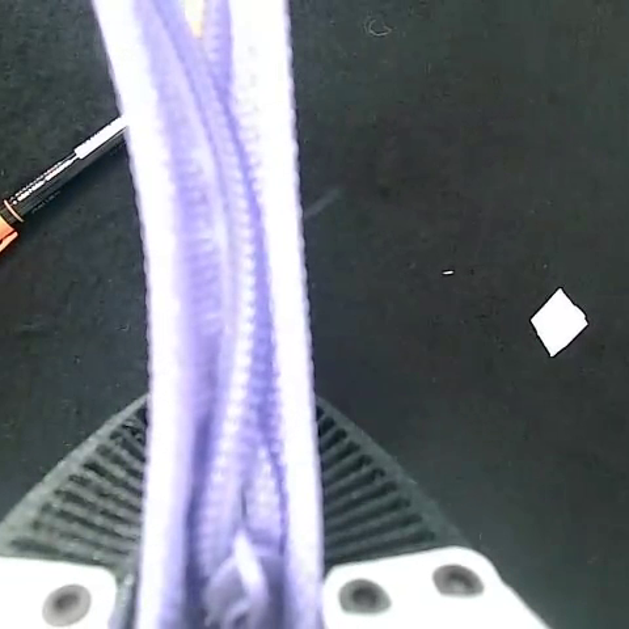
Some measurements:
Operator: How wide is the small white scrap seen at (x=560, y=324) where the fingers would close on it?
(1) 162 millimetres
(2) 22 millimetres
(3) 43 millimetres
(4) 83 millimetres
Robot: 2
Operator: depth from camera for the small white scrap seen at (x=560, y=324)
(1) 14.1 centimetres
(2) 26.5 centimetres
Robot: 2
